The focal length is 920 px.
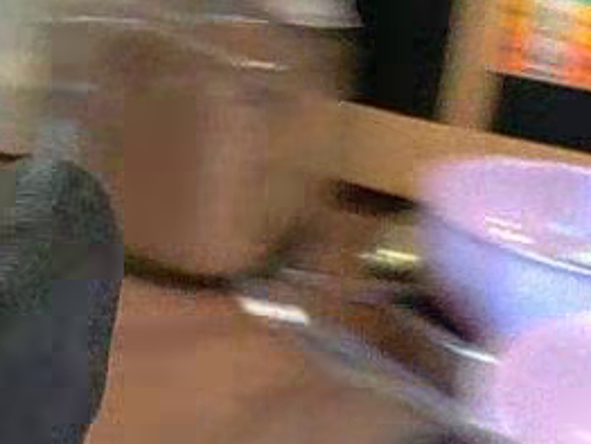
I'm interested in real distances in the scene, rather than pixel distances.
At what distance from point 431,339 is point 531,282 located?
0.044 m

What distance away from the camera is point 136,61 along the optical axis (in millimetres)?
365

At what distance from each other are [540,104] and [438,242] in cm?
14.0

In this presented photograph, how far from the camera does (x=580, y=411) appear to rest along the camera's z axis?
0.800 ft

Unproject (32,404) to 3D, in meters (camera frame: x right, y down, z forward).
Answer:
(-0.022, 0.015, 0.077)

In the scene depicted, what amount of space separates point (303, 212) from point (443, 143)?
91mm

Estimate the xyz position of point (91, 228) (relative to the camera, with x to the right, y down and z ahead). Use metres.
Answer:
(-0.021, 0.001, 0.093)

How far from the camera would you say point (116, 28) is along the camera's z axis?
36.4 cm

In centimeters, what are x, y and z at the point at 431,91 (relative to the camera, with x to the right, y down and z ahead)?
(6.9, -6.6, 45.9)

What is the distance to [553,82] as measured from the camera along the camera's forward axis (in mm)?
435

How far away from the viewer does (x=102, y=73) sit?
1.217 ft

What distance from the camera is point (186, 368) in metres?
0.336

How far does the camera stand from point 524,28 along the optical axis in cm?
43.3

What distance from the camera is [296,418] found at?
0.314 meters

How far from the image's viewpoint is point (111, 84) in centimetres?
37.1

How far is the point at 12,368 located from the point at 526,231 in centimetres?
33.8

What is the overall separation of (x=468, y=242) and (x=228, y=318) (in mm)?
108
